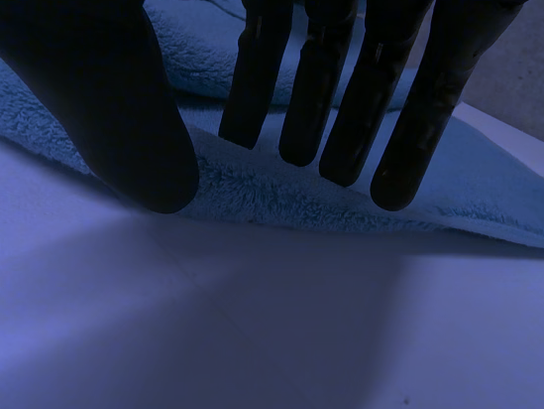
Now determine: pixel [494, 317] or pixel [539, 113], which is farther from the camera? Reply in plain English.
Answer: That would be pixel [539, 113].
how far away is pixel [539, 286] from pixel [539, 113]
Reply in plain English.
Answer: I'd say 33.7 centimetres.
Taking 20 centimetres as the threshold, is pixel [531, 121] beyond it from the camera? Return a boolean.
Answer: True
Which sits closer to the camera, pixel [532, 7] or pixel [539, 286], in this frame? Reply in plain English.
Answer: Pixel [539, 286] is closer.
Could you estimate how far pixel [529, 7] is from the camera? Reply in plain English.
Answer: Roughly 47.8 centimetres.
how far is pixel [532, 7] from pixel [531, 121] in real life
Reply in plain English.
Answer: They're about 13.8 centimetres apart.
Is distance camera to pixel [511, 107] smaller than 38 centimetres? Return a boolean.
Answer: False
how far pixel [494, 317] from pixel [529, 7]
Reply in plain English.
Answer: It comes to 44.0 centimetres.
